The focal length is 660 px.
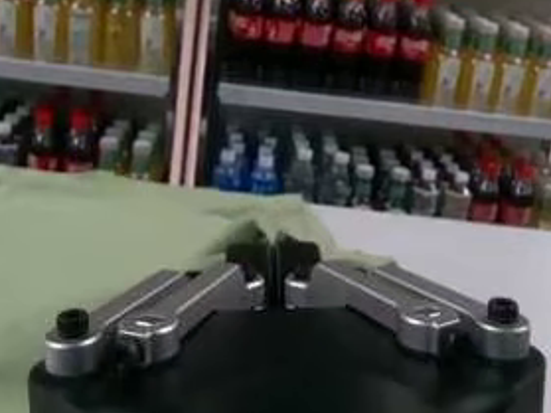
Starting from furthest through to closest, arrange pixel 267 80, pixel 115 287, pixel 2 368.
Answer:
pixel 267 80
pixel 115 287
pixel 2 368

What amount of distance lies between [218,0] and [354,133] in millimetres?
566

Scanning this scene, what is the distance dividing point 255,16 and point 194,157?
1.036 feet

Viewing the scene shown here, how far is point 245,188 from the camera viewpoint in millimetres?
1428

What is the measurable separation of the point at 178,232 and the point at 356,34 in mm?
964

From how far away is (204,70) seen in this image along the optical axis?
4.030ft

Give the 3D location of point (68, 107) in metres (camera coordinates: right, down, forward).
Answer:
(-0.481, -0.230, 1.517)

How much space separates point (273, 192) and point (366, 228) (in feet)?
2.91

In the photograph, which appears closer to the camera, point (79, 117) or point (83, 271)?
point (83, 271)

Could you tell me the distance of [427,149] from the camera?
1624 millimetres

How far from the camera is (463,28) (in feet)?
4.41

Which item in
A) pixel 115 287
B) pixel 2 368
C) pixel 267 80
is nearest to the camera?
pixel 2 368

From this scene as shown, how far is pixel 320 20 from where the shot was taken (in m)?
1.33

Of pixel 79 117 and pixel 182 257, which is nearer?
pixel 182 257

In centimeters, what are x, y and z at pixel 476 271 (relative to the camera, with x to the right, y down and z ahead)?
(14.9, 4.8, 48.6)

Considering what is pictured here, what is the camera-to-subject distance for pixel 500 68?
136.5 centimetres

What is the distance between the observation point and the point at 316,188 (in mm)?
1430

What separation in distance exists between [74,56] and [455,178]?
85.6 cm

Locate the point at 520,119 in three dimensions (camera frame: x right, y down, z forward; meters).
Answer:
(0.524, -0.186, 1.377)

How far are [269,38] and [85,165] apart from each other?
47.2 centimetres

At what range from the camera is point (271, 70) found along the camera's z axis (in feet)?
4.50

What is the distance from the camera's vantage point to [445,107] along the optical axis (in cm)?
138.9
